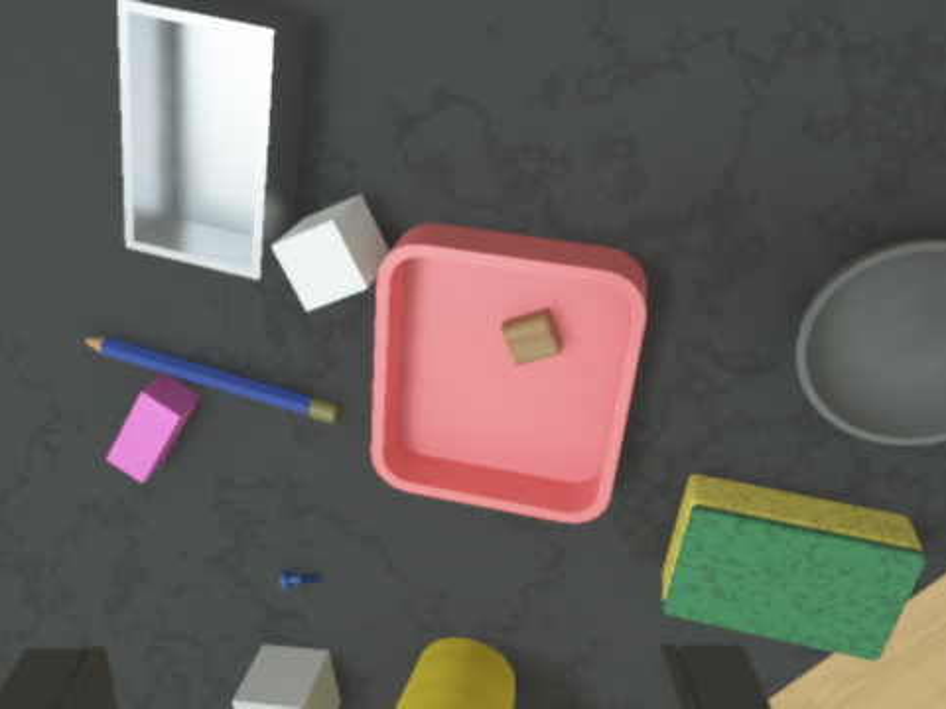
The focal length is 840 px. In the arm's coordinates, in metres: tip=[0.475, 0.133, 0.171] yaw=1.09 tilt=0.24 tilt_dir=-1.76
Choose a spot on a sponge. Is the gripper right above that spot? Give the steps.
Sponge: pixel (791, 566)
Where the gripper would land: (547, 230)
Gap right in the picture ≈ 0.116 m
Gap up in the picture ≈ -0.134 m
Picture right, in the arm's axes = (cos(yaw), sin(yaw)) = (cos(1.09), sin(1.09)) = (0.462, 0.887)
Picture up, in the arm's axes = (-sin(yaw), cos(yaw)) = (-0.887, 0.462)
Move = gap right * picture right + gap up * picture up = 0.116 * (0.462, 0.887) + (-0.134) * (-0.887, 0.462) = (0.172, 0.041) m
Goal = tip + move = (0.475, 0.133) + (0.172, 0.041) = (0.647, 0.174) m
Length of the move = sqrt(0.172^2 + 0.041^2) = 0.177 m
Lined up (within 0.02 m)? 0.177 >= 0.02, so no
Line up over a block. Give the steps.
Block: pixel (533, 337)
Where the gripper would land: (547, 230)
Gap right in the picture ≈ -0.002 m
Gap up in the picture ≈ -0.043 m
Picture right, in the arm's axes = (cos(yaw), sin(yaw)) = (cos(1.09), sin(1.09)) = (0.462, 0.887)
Picture up, in the arm's axes = (-sin(yaw), cos(yaw)) = (-0.887, 0.462)
Move = gap right * picture right + gap up * picture up = -0.002 * (0.462, 0.887) + (-0.043) * (-0.887, 0.462) = (0.037, -0.022) m
Goal = tip + move = (0.475, 0.133) + (0.037, -0.022) = (0.512, 0.111) m
Length of the move = sqrt(0.037^2 + (-0.022)^2) = 0.043 m
Lined up before moving (within 0.02 m)? 0.043 >= 0.02, so no
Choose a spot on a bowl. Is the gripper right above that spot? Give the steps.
Bowl: pixel (921, 341)
Where the gripper would land: (547, 230)
Gap right in the picture ≈ 0.150 m
Gap up in the picture ≈ -0.035 m
Picture right, in the arm's axes = (cos(yaw), sin(yaw)) = (cos(1.09), sin(1.09)) = (0.462, 0.887)
Picture up, in the arm's axes = (-sin(yaw), cos(yaw)) = (-0.887, 0.462)
Move = gap right * picture right + gap up * picture up = 0.150 * (0.462, 0.887) + (-0.035) * (-0.887, 0.462) = (0.100, 0.117) m
Goal = tip + move = (0.475, 0.133) + (0.100, 0.117) = (0.575, 0.250) m
Length of the move = sqrt(0.100^2 + 0.117^2) = 0.154 m
Lined up (within 0.02 m)? 0.154 >= 0.02, so no
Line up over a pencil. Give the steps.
Pencil: pixel (215, 379)
Where the gripper would land: (547, 230)
Gap right in the picture ≈ -0.157 m
Gap up in the picture ≈ -0.084 m
Picture right, in the arm's axes = (cos(yaw), sin(yaw)) = (cos(1.09), sin(1.09)) = (0.462, 0.887)
Picture up, in the arm's axes = (-sin(yaw), cos(yaw)) = (-0.887, 0.462)
Move = gap right * picture right + gap up * picture up = -0.157 * (0.462, 0.887) + (-0.084) * (-0.887, 0.462) = (0.002, -0.178) m
Goal = tip + move = (0.475, 0.133) + (0.002, -0.178) = (0.477, -0.045) m
Length of the move = sqrt(0.002^2 + (-0.178)^2) = 0.178 m
Lined up before moving (within 0.02 m)? 0.178 >= 0.02, so no
